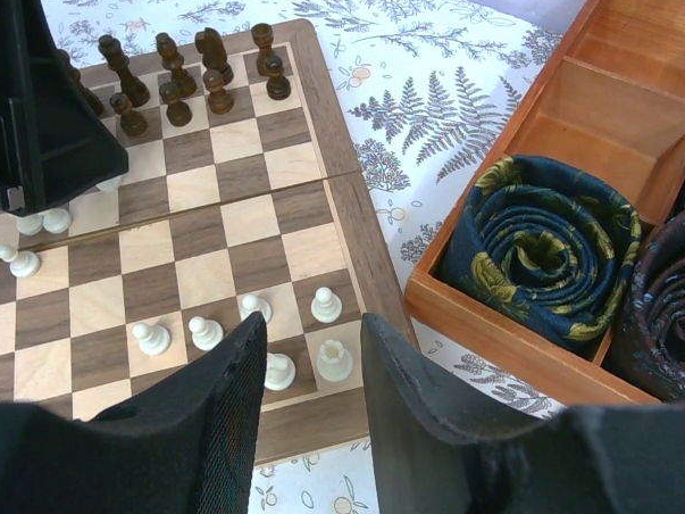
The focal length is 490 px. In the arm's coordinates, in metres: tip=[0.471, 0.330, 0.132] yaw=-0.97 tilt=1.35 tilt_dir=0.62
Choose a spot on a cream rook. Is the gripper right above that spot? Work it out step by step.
Cream rook: at (334, 358)
Where the gripper would land: (334, 396)
Error right in the picture ≈ 0.001 m
Error up in the picture ≈ 0.012 m
Picture right, in the arm's axes = (cos(yaw), sin(yaw)) = (cos(-0.97), sin(-0.97)) = (0.565, -0.825)
Picture up, in the arm's axes = (-sin(yaw), cos(yaw)) = (0.825, 0.565)
Move = error right × picture right + error up × picture up = 0.001 × (0.565, -0.825) + 0.012 × (0.825, 0.565) = (0.010, 0.006) m
New position = tip + move = (0.471, 0.330) + (0.010, 0.006) = (0.481, 0.336) m
Distance to move = √(0.010² + 0.006²) = 0.012 m
Lined up (within 0.02 m)? 0.012 < 0.02, so yes
